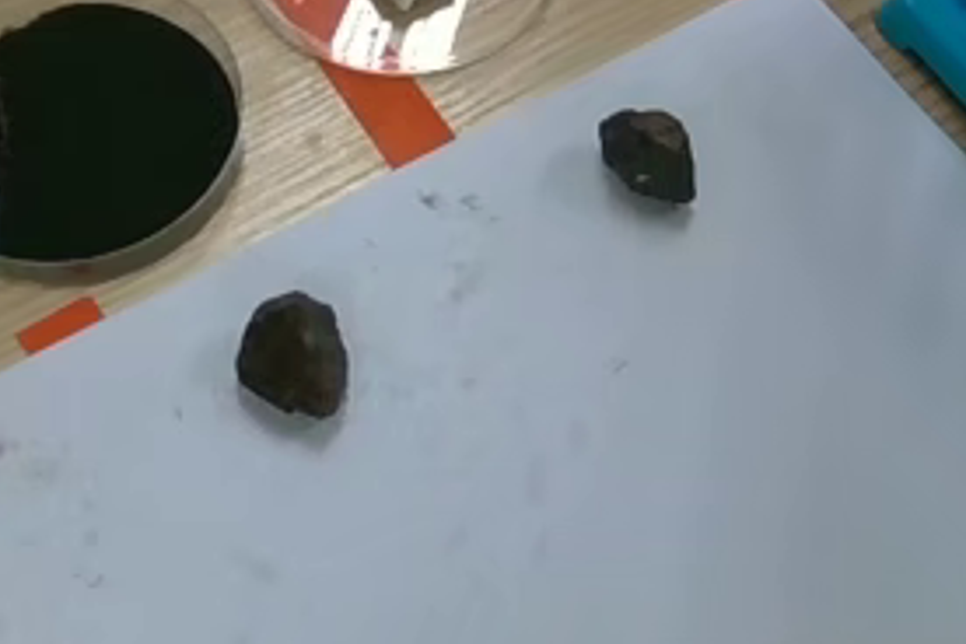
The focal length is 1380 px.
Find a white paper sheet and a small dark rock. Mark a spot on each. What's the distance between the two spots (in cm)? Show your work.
White paper sheet: pixel (750, 568), depth: about 31.2 cm
Small dark rock: pixel (288, 362), depth: about 31.5 cm
Offset across the image: about 11.5 cm
Depth offset = 31.5 - 31.2 = 0.3 cm
Straight-line distance = sqrt(offset across the image^2 + depth offset^2) = sqrt(11.5^2 + 0.3^2) = 11.5 cm
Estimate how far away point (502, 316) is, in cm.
34.2
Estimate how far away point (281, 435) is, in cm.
32.1
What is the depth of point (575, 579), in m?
0.308
